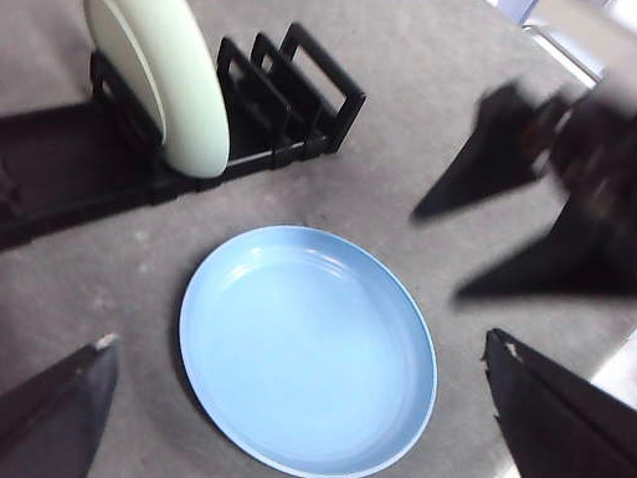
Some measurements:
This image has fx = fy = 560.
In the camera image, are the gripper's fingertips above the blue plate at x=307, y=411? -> yes
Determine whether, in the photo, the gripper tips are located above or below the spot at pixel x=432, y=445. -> above
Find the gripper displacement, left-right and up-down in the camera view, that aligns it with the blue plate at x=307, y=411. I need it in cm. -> 0.2 right; 20.1 down
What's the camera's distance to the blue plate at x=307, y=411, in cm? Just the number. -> 40.1
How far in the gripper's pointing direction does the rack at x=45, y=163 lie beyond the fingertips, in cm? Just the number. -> 33.7
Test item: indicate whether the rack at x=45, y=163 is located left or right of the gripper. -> left
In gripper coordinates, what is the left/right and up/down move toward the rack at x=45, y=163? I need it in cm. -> 20.9 left; 5.1 down
